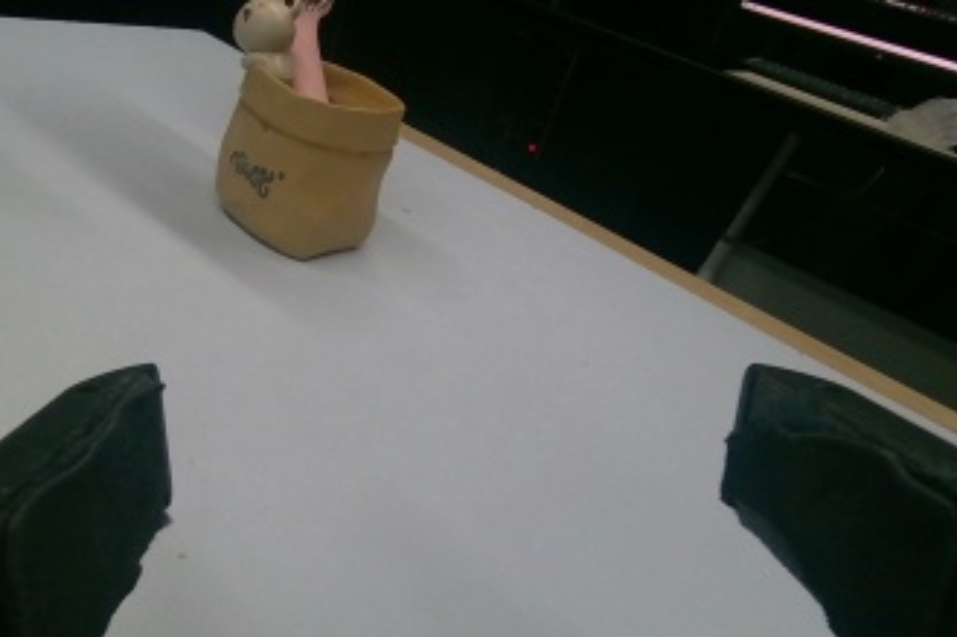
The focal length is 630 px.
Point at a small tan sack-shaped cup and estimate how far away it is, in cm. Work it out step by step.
Position in the image: (309, 158)
Edges: (226, 136), (383, 181)
Size in pixels = √((383 − 226)² + (181 − 136)²) = 163 px
True size ≈ 7.8 cm
Distance from the camera = focal length × true size / size in pixels = 630 × 7.8 / 163 = 30.1 cm
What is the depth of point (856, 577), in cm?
6.5
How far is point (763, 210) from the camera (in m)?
1.52
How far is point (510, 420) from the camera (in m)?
0.25
